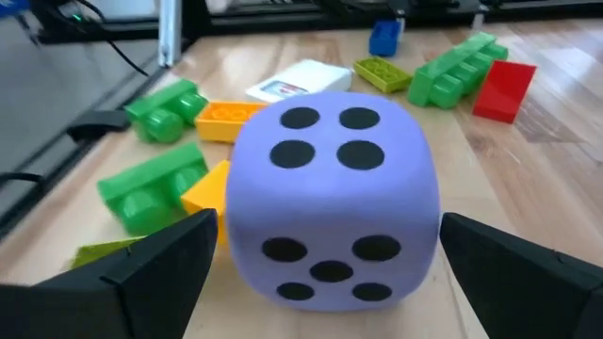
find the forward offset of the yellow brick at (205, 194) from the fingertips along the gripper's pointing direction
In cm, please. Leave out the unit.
4.7
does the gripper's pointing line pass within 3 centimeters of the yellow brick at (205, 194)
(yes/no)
no
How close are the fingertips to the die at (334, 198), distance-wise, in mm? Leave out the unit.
21
